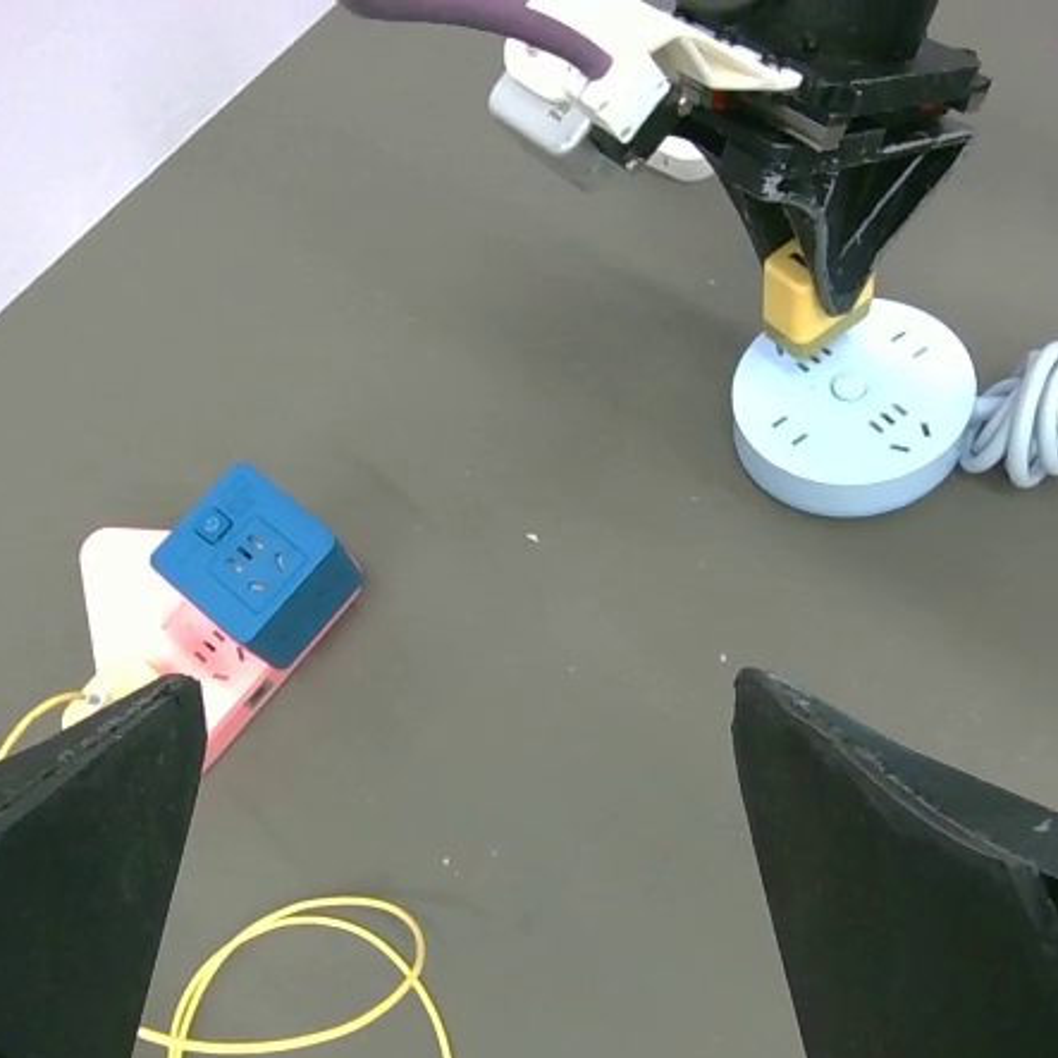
If a cover slid in from the right edge of the image, would the pink power strip be hidden before or after the yellow plug at [798, 323]?
A) before B) after
B)

A crop window starts centred on the image; to bring it closer to the pink power strip, should it slide right or left?
A) right B) left
B)

In image coordinates where y increases downward, which object has the bigger y value: the pink power strip or the yellow plug at [798, 323]?
A) the pink power strip B) the yellow plug
A)

Suppose a toss meant for the yellow plug at [798, 323] hit the blue cube plug at [251, 560] instead. Did it go wide to the left or right of the target, as seen by the camera?
A) left B) right
A)

Suppose the picture is drawn on a screen starting at its top row. Which shows up first, the pink power strip or the yellow plug at [798, 323]?
A) the yellow plug B) the pink power strip
A)

